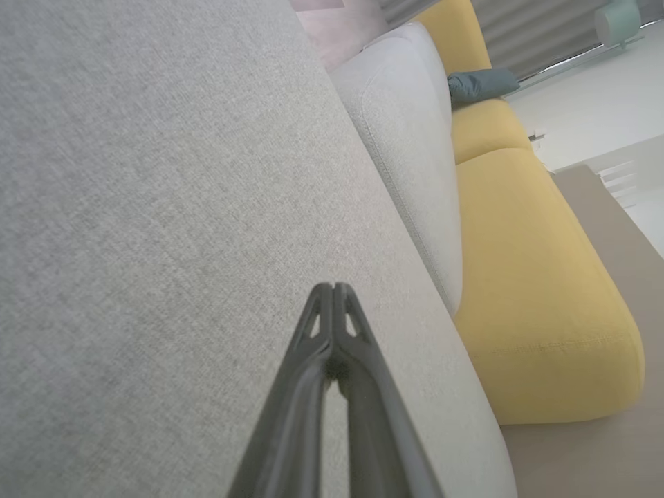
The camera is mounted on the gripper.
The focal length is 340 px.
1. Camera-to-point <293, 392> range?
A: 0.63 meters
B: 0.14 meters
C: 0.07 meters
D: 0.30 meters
C
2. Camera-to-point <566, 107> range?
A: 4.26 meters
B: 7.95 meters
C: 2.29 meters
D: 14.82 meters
C
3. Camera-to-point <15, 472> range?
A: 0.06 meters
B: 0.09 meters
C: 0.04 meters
B
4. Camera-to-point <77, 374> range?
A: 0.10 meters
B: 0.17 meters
A
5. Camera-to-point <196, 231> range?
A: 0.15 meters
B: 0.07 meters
A
